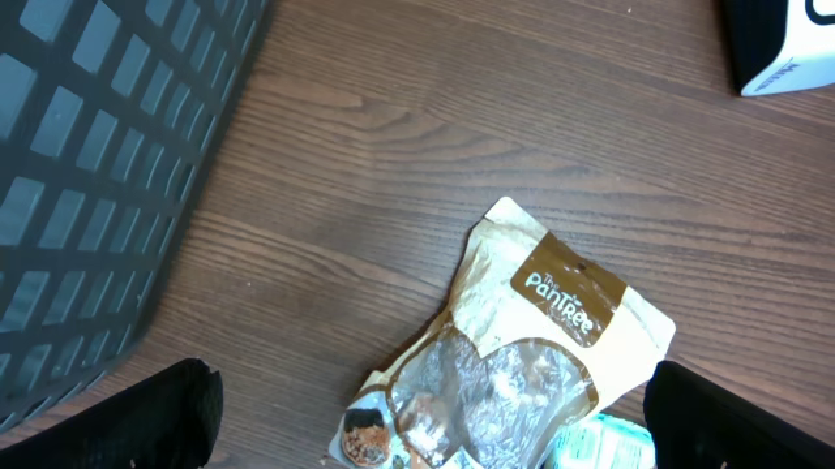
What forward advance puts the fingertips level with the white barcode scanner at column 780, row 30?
25.8 cm
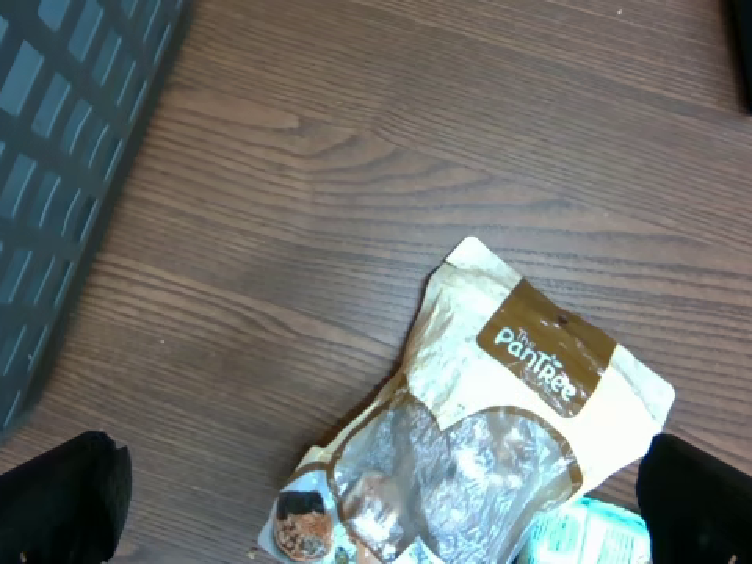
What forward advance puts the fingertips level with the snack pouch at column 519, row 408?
15.5 cm
